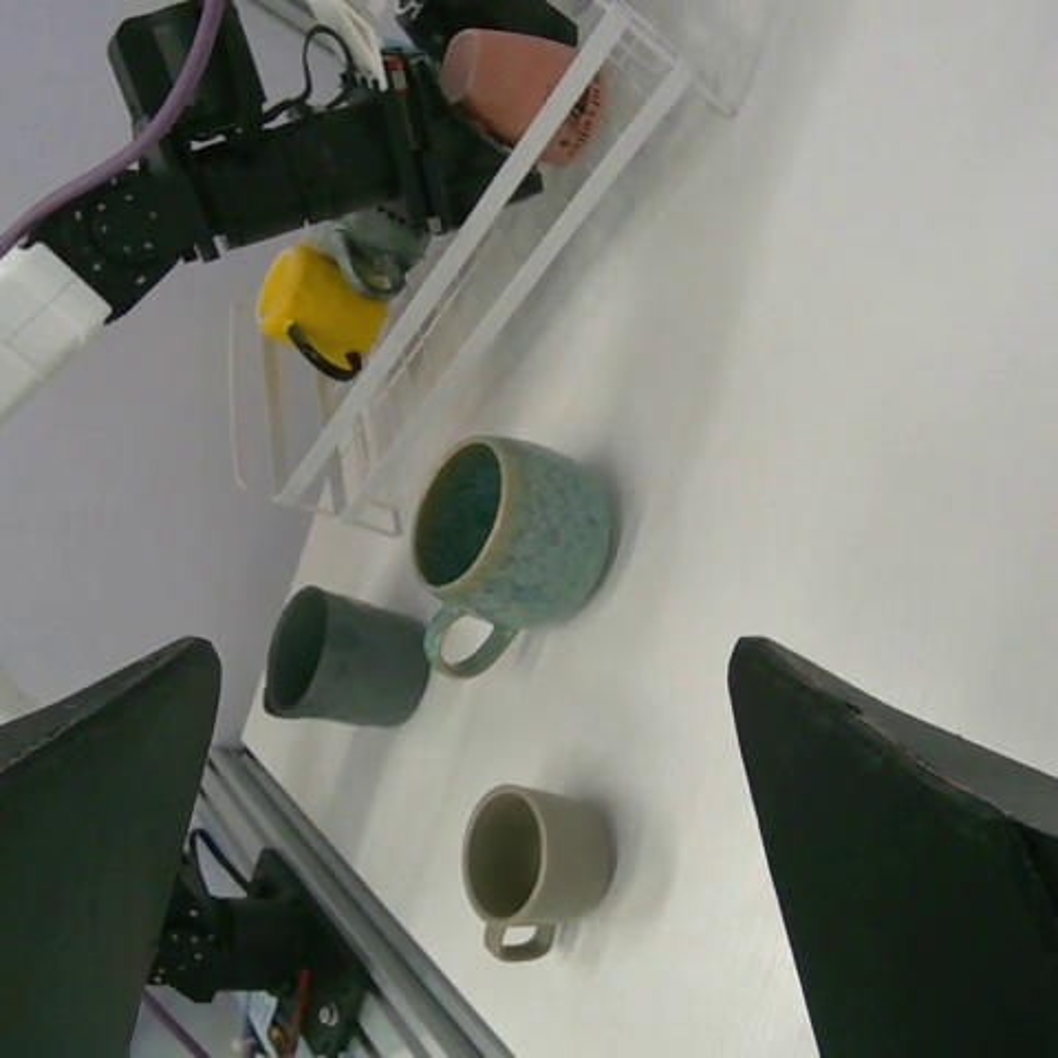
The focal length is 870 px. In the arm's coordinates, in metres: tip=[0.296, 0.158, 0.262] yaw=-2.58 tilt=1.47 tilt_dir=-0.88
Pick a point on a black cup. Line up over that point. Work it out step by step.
Black cup: at (349, 662)
Going straight down, the gripper lands at: (1055, 835)
Error right in the image ≈ -0.367 m
Error up in the image ≈ 0.161 m
Image right, in the arm's axes = (cos(yaw), sin(yaw)) = (cos(-2.58), sin(-2.58)) = (-0.846, -0.533)
Image up, in the arm's axes = (-sin(yaw), cos(yaw)) = (0.533, -0.846)
Move = error right × image right + error up × image up = -0.367 × (-0.846, -0.533) + 0.161 × (0.533, -0.846) = (0.396, 0.059) m
Goal = tip + move = (0.296, 0.158) + (0.396, 0.059) = (0.692, 0.217) m
Distance to move = √(0.396² + 0.059²) = 0.400 m
Already lined up (within 0.02 m)? 0.400 ≥ 0.02, so no
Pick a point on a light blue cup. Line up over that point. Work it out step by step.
Light blue cup: at (510, 541)
Going straight down, the gripper lands at: (1055, 835)
Error right in the image ≈ -0.187 m
Error up in the image ≈ 0.168 m
Image right, in the arm's axes = (cos(yaw), sin(yaw)) = (cos(-2.58), sin(-2.58)) = (-0.846, -0.533)
Image up, in the arm's axes = (-sin(yaw), cos(yaw)) = (0.533, -0.846)
Move = error right × image right + error up × image up = -0.187 × (-0.846, -0.533) + 0.168 × (0.533, -0.846) = (0.248, -0.042) m
Goal = tip + move = (0.296, 0.158) + (0.248, -0.042) = (0.544, 0.116) m
Distance to move = √(0.248² + (-0.042)²) = 0.252 m
Already lined up (within 0.02 m)? 0.252 ≥ 0.02, so no
